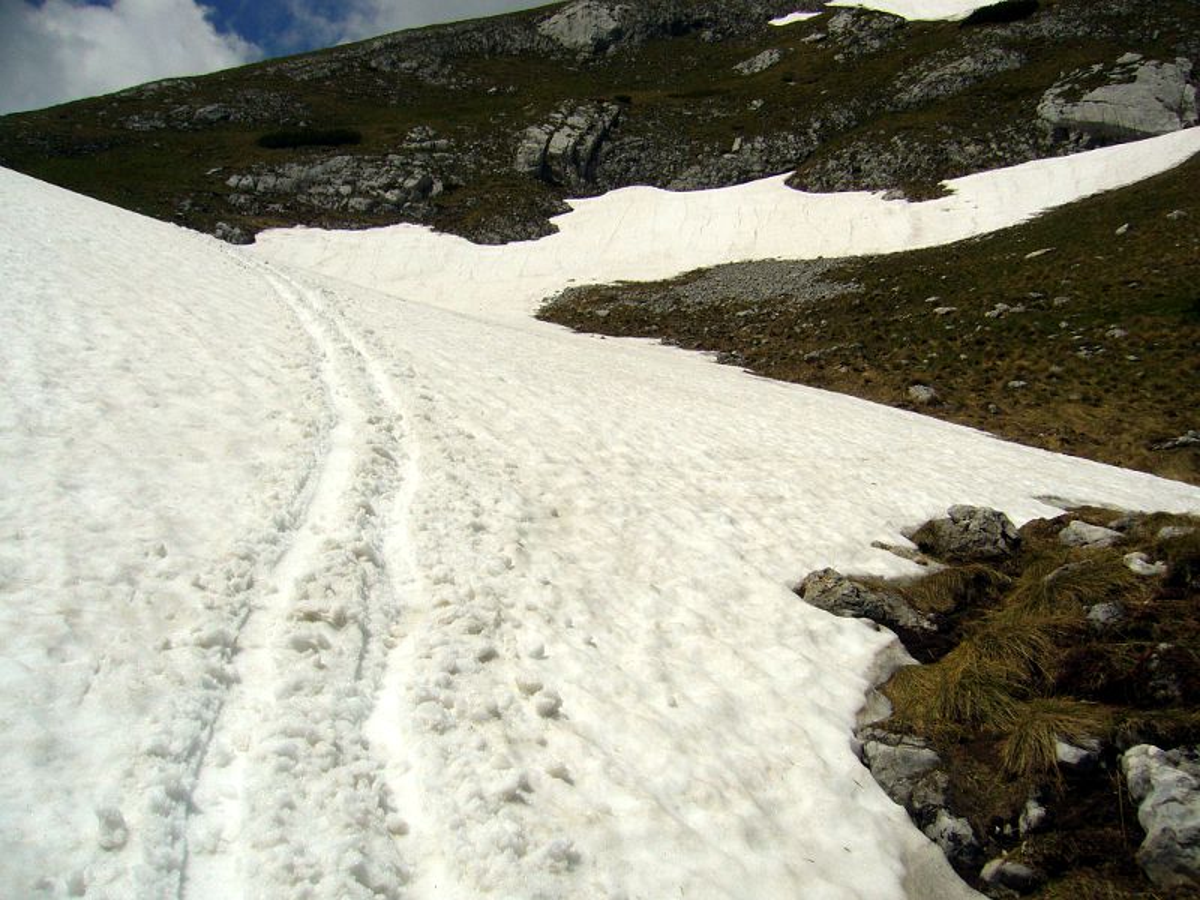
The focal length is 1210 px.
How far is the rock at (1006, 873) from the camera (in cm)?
440.0
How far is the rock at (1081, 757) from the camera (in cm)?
570.0
